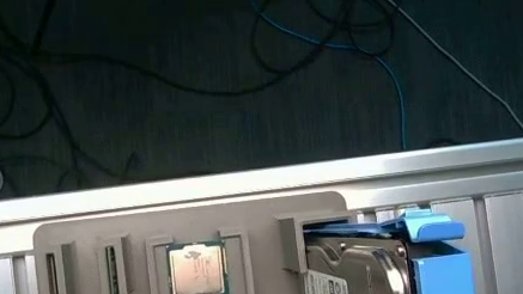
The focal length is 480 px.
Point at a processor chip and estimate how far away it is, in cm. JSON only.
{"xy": [198, 263], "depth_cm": 29.8}
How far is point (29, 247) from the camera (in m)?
0.31
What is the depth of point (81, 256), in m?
0.31
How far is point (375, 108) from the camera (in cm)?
115.0
